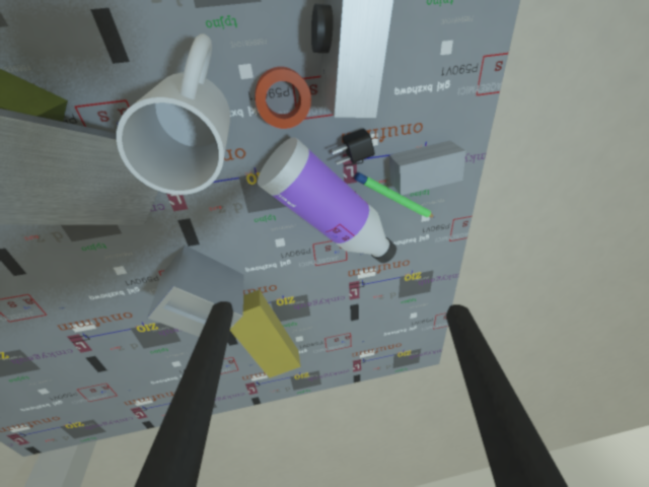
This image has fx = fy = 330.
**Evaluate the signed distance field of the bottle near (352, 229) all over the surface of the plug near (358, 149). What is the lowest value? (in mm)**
8

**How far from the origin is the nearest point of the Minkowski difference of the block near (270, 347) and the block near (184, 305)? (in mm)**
7

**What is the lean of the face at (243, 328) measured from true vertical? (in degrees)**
90

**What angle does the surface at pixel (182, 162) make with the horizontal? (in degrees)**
90

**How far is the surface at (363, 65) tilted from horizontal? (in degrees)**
0

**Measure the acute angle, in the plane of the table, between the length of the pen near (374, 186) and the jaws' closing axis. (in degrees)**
30

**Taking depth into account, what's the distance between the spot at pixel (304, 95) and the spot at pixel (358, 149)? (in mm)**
72

